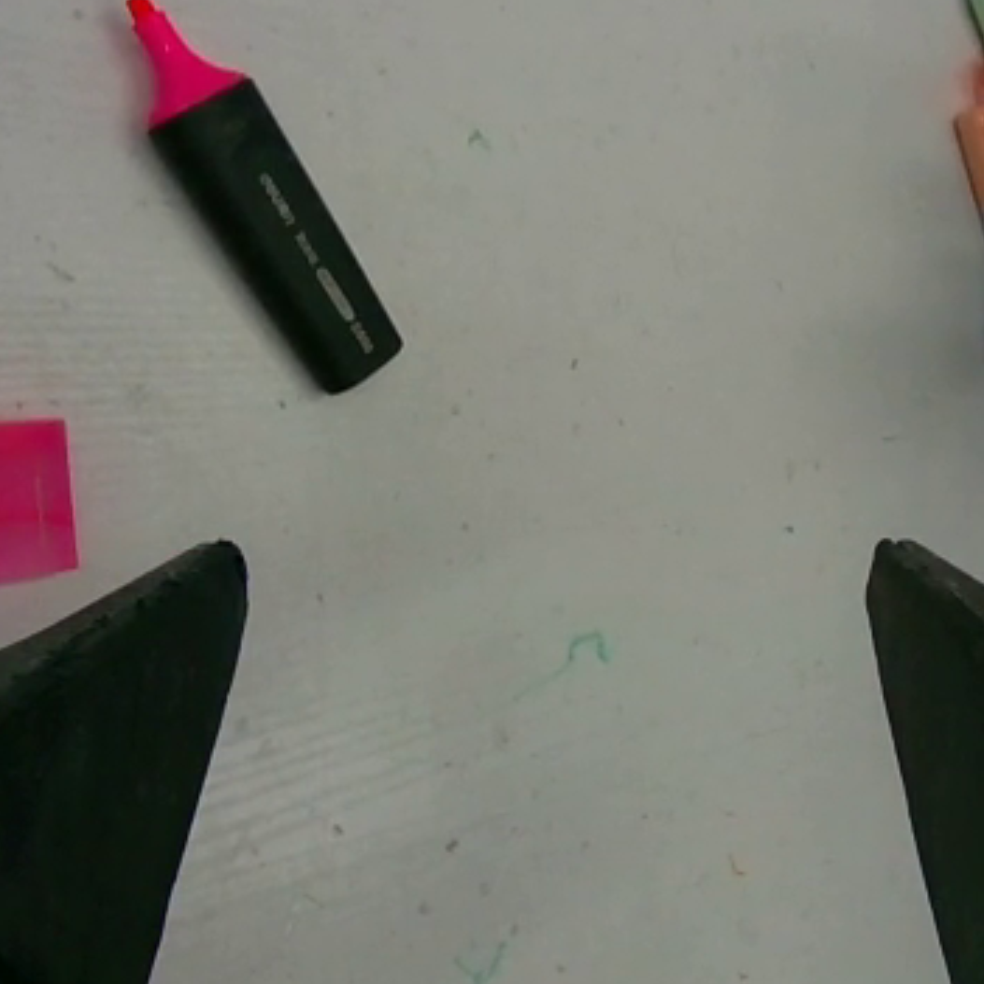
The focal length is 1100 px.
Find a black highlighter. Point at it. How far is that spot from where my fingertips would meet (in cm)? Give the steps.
Where the fingertips would meet: pixel (571, 559), depth ≈ 14.8 cm
Black highlighter: pixel (273, 231), depth ≈ 24.8 cm
Forward = object depth - fingertip depth = 24.8 - 14.8 = 10.0 cm
Right of the fingertips ≈ -7.3 cm
Down from the fingertips ≈ -5.8 cm
Straight-line distance = √(forward² + right² + down²) = √(10.0² + (-7.3)² + (-5.8)²) = 13.7 cm
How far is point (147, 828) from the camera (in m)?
0.12
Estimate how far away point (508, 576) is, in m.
0.30
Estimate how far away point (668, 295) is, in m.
0.35
